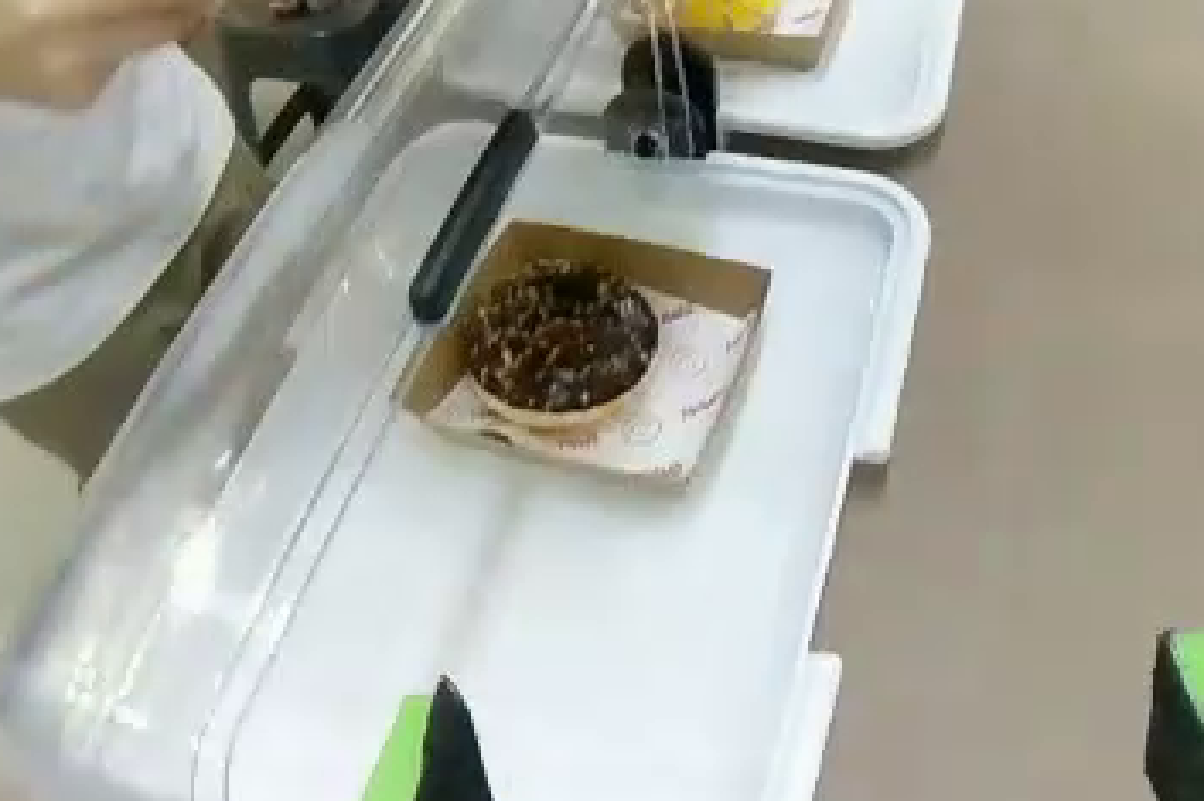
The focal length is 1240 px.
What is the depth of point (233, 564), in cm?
34.8
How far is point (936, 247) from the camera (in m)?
0.652
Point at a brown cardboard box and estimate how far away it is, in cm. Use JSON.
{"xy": [711, 298], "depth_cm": 61.1}
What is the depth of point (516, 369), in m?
0.563
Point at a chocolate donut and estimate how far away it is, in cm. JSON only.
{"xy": [557, 345], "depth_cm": 57.4}
